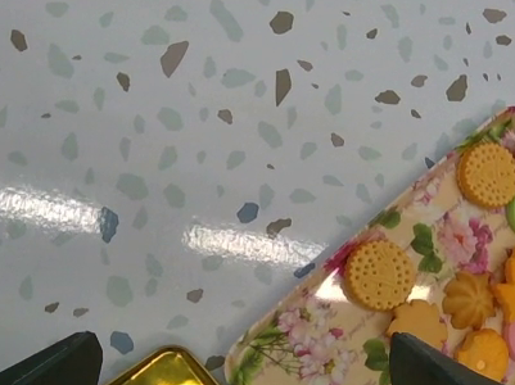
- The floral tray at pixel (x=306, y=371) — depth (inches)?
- 12.9 in
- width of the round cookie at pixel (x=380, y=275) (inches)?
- 1.9 in
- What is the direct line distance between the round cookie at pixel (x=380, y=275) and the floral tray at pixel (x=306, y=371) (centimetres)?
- 8.0 cm
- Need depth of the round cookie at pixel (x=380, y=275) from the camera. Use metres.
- 0.332 m
